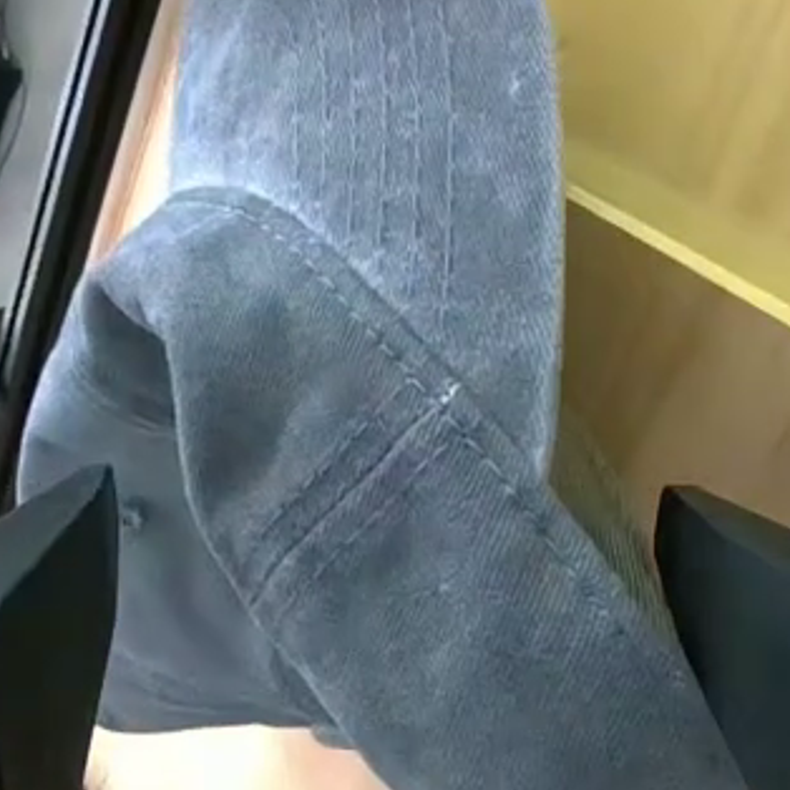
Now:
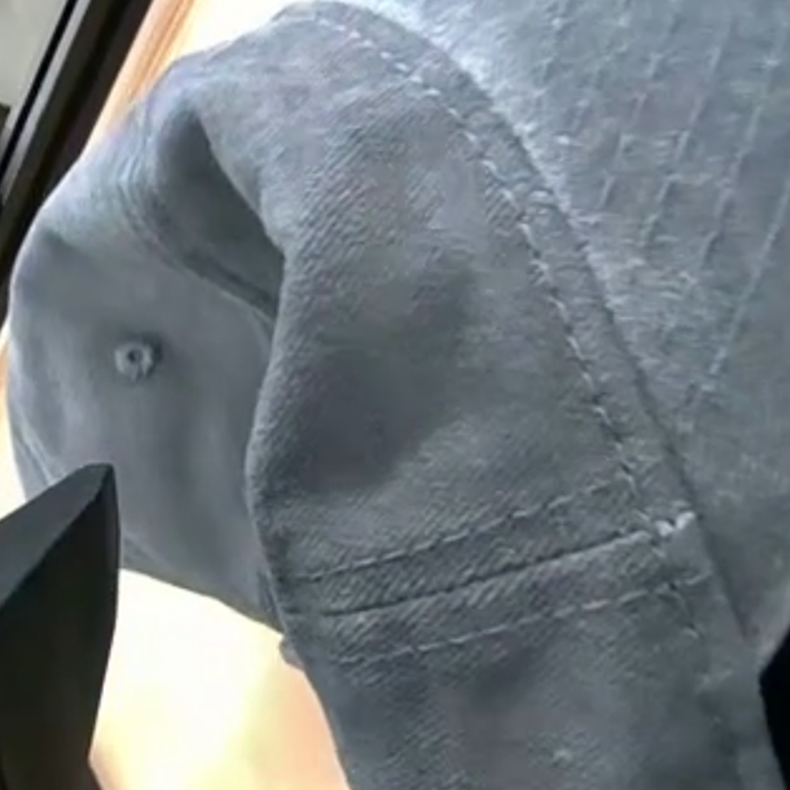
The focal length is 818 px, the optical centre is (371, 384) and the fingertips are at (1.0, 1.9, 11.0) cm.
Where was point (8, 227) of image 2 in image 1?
[14, 405]
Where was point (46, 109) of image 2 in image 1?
[31, 304]
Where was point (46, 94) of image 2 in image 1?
[29, 292]
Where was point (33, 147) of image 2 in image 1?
[24, 336]
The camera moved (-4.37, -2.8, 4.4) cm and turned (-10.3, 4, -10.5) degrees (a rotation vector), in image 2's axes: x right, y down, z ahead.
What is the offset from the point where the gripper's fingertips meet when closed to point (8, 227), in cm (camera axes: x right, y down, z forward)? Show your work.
Match in image 1: (14, 405)
Lens distortion: small
Corrected for the turn = (14, 405) rotated by (10.3, -4, 10.5) degrees = (-48, 181)
Disparity in x = -48 - 8 = -56 px
Pixels from centre = -48 - 371 = -419 px
Depth = (focal length * move right - pixels from centre * move ahead) / disparity = (818 * (-4.37) - (-419) * 4.4) / (-56) = (-3574.66 - (-1843.6)) / (-56) = -1731.06 / (-56) = 30.9 cm
Right of the camera = (x - centre x) * depth / focal length = (8 - 371) * 30.9 / 818 = -13.7 cm
Down from the camera = (y - centre y) * depth / focal length = (227 - 384) * 30.9 / 818 = -5.9 cm
From the fingertips = (right, down, depth) - fingertips = (-13.7, -5.9, 30.9) - (1.0, 1.9, 11.0) = (-14.7, -7.8, 19.9) cm
Would closing now pinch that exact spot? no
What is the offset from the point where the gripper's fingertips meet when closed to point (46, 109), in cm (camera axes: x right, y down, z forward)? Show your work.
Match in image 1: (31, 304)
Lens distortion: small
Corrected for the turn = (31, 304) rotated by (10.3, -4, 10.5) degrees = (-18, 75)
Disparity in x = -18 - 46 = -64 px
Pixels from centre = -18 - 371 = -389 px
Depth = (focal length * move right - pixels from centre * move ahead) / disparity = (818 * (-4.37) - (-389) * 4.4) / (-64) = (-3574.66 - (-1711.6)) / (-64) = -1863.06 / (-64) = 29.1 cm
Right of the camera ~ -11.7 cm
Down from the camera ~ -9.9 cm
From the fingertips = (right, down, depth) - fingertips = (-11.7, -9.9, 29.1) - (1.0, 1.9, 11.0) = (-12.7, -11.8, 18.1) cm
Would closing now pinch that exact spot? no
